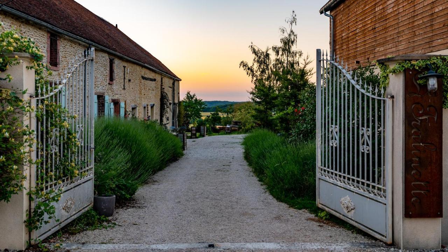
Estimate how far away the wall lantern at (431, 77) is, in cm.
387.1
